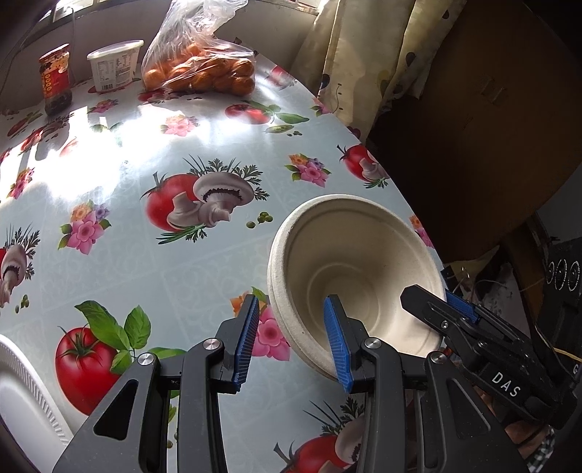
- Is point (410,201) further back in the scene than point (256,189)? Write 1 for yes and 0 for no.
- 1
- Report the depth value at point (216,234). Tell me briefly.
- 6.9 inches from the camera.
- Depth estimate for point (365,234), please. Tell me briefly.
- I'd estimate 6.6 inches.
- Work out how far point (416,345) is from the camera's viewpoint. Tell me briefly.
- That's 4.8 inches.
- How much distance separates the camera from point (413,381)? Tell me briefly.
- 2.3 inches.
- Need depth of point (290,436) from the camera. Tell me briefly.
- Roughly 4.5 inches.
